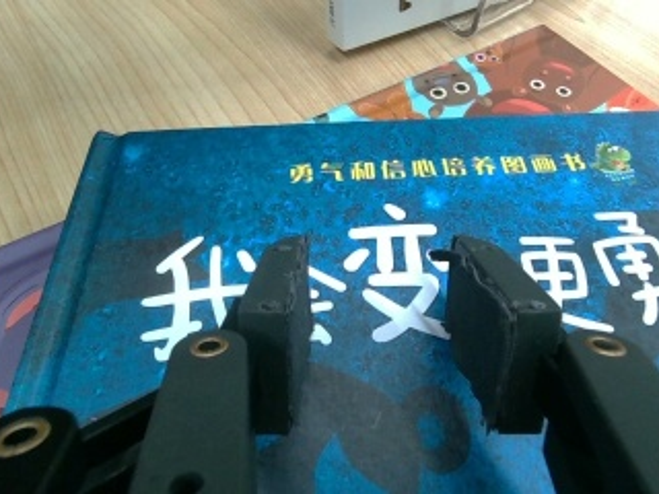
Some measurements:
How far does the camera sit from the point at [334, 311] in cm? Number only.
11.2

Quick one: depth of the glossy blue hardcover at [526, 186] in cm? Number only.
13.1

What's the camera depth reading for the point at [165, 161] in cm? Number only.
14.0

Check whether the distance from the camera to the point at [274, 250] exceeds 5 cm.
Yes.

Say how far the point at [274, 250] is from the glossy blue hardcover at [526, 186]. (in cm) Number only.
8.3

